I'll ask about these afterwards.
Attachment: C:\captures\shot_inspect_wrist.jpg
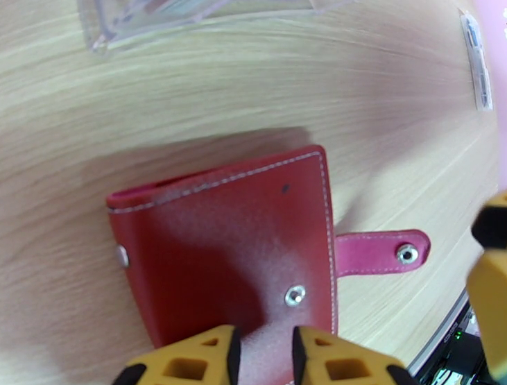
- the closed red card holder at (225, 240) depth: 8.8 cm
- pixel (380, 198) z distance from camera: 14.6 cm
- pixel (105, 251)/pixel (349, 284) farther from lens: pixel (349, 284)
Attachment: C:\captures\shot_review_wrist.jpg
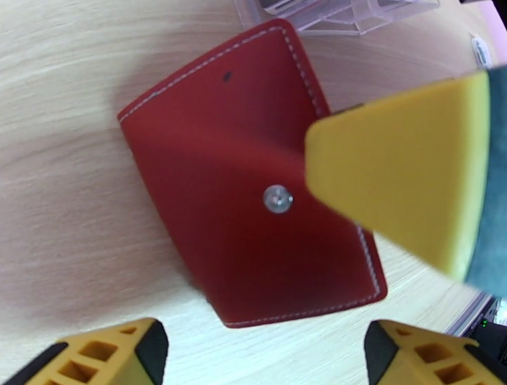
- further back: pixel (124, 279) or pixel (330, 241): pixel (124, 279)
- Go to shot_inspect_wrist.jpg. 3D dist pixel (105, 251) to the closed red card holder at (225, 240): 3.7 cm
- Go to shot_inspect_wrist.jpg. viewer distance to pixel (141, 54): 7.6 cm
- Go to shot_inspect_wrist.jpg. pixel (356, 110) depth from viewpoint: 12.9 cm
